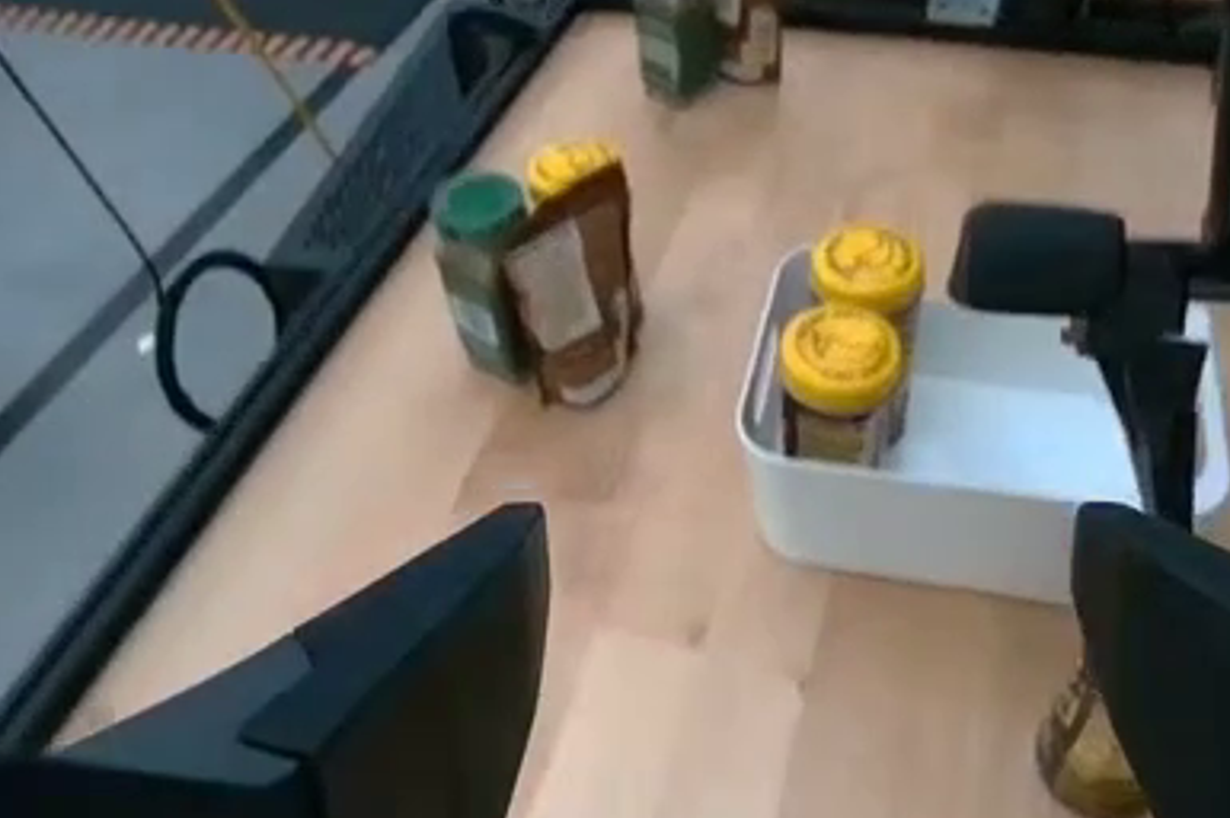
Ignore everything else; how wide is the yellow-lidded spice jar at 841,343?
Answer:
4.3 cm
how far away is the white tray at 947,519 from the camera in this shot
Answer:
41.5 cm
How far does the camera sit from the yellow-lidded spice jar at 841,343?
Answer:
40.8 cm
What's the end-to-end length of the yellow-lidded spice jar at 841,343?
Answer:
6.1 cm
